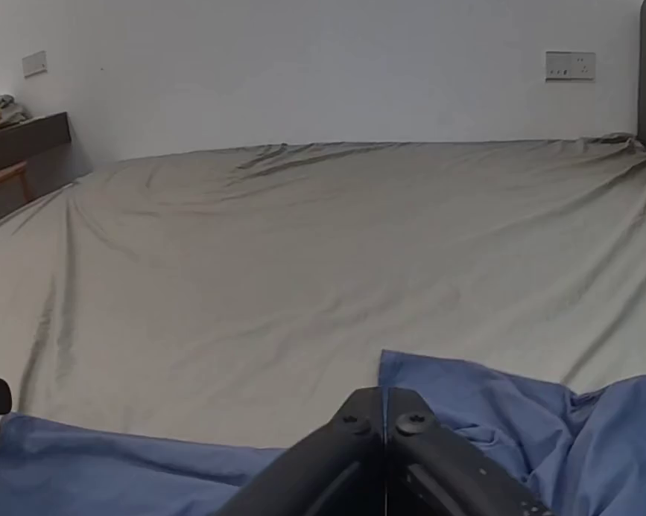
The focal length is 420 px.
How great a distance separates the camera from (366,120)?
4.453ft

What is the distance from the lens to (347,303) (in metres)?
0.551

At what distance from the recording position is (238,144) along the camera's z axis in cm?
150.1

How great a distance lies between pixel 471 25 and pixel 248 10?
2.476ft

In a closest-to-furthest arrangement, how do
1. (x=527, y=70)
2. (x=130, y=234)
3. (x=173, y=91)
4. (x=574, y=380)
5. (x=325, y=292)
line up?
(x=574, y=380), (x=325, y=292), (x=130, y=234), (x=527, y=70), (x=173, y=91)

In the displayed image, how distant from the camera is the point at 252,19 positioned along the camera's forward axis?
128.5 cm

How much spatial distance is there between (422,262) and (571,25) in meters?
1.066

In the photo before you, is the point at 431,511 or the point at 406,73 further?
the point at 406,73

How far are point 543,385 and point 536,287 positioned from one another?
0.196 metres

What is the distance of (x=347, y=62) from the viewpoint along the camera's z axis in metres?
1.283

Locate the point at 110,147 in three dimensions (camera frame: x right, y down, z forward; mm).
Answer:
(-923, -439, 1643)

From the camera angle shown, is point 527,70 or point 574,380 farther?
point 527,70

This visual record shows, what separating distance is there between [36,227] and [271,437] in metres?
0.978

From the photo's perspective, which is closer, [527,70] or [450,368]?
[450,368]

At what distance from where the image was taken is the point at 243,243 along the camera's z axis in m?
0.756

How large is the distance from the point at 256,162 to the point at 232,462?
1069 millimetres

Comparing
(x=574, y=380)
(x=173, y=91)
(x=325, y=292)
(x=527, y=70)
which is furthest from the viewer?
(x=173, y=91)

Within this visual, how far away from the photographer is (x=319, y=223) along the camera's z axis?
0.801 meters

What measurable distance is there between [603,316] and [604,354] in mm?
71

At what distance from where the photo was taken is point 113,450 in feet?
1.124

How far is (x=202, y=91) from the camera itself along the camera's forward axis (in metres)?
1.444

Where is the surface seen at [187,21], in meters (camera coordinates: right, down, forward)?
(-0.523, -0.833, 1.335)

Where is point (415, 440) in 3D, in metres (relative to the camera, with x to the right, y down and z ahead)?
(0.018, 0.038, 0.082)
